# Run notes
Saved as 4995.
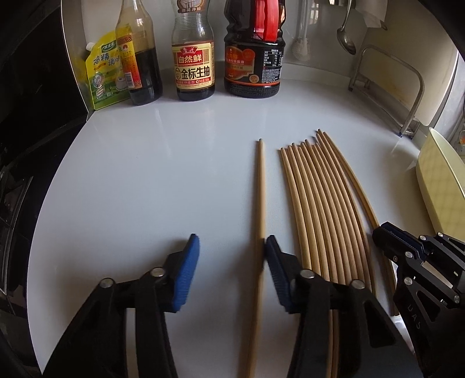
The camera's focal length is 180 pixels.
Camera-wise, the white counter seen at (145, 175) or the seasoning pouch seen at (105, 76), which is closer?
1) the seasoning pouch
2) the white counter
2
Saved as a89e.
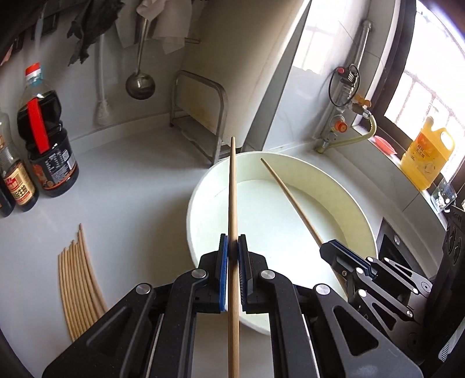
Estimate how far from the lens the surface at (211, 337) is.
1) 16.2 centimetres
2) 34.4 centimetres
1
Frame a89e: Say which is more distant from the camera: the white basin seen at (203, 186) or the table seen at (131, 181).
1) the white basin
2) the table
2
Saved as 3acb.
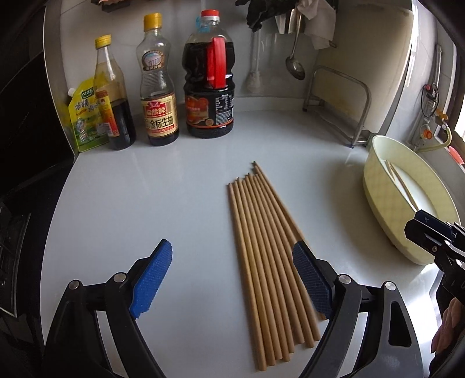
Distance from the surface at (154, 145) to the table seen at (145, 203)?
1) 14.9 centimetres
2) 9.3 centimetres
1
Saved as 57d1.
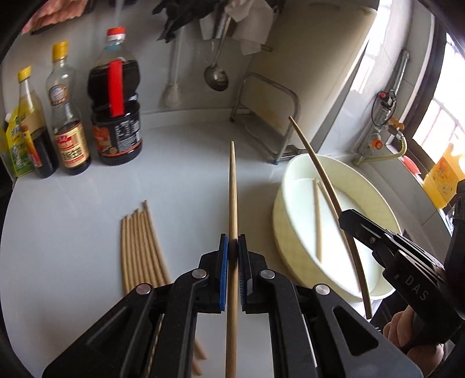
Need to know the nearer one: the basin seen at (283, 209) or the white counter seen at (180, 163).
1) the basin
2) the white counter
1
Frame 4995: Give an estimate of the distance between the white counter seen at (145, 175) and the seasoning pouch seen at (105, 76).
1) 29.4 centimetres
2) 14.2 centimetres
1
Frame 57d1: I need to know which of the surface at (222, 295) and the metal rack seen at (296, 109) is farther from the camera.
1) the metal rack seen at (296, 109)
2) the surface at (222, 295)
1
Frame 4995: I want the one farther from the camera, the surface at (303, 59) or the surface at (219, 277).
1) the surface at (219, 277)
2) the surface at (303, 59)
2
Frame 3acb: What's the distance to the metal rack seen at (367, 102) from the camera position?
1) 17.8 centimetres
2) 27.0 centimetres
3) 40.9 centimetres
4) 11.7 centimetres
2
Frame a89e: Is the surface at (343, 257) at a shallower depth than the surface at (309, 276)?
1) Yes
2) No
1
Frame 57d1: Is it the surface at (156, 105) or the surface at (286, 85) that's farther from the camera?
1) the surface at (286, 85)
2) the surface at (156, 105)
2
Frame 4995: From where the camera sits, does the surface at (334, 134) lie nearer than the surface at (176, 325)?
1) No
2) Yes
1
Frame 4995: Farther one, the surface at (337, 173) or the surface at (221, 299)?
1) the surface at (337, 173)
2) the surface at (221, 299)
1
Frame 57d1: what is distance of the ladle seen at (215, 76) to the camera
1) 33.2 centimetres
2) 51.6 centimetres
1
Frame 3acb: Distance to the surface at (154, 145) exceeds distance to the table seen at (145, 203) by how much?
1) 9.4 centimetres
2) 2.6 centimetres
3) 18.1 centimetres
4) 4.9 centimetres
1
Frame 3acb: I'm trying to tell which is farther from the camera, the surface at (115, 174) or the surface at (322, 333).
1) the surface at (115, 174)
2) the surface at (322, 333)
1
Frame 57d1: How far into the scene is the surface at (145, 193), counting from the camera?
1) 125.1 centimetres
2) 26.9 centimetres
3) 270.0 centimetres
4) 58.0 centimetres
2
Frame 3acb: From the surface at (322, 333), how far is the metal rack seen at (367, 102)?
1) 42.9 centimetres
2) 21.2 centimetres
1
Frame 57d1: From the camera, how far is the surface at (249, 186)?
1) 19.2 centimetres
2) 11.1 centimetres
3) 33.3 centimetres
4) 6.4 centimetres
3
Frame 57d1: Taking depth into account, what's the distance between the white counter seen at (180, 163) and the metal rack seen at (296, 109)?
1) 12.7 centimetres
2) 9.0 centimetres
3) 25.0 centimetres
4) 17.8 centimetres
3
